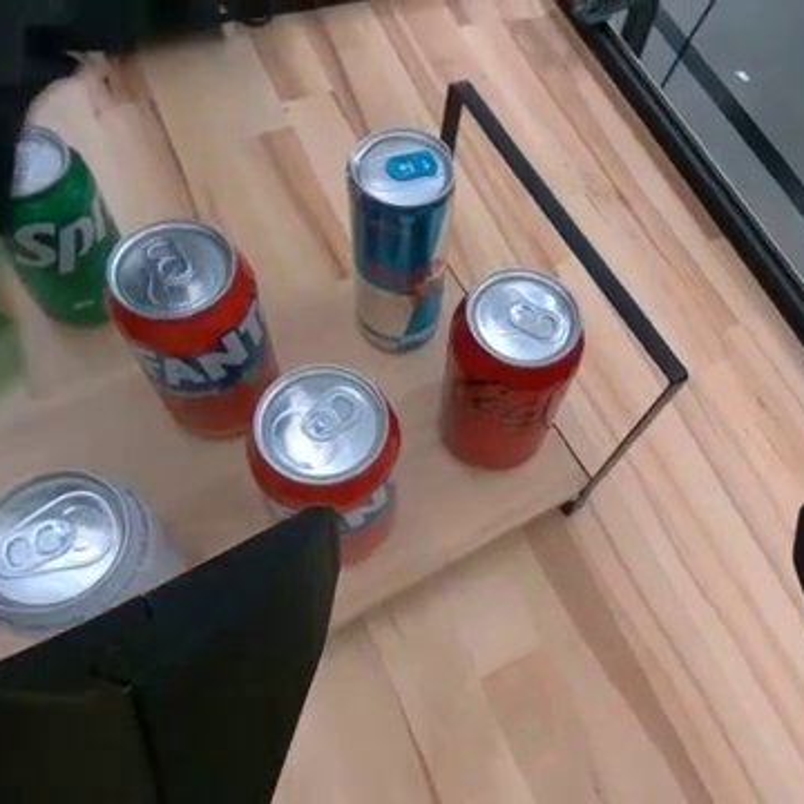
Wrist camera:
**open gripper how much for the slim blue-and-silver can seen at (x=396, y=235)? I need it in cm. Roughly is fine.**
5 cm.

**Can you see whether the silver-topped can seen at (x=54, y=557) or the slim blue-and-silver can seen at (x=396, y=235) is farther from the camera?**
The slim blue-and-silver can.

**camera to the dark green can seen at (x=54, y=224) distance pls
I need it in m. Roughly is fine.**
0.40 m.

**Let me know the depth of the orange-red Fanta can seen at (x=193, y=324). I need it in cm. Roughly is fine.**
32 cm.

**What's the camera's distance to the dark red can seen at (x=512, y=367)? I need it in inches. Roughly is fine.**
13 in.

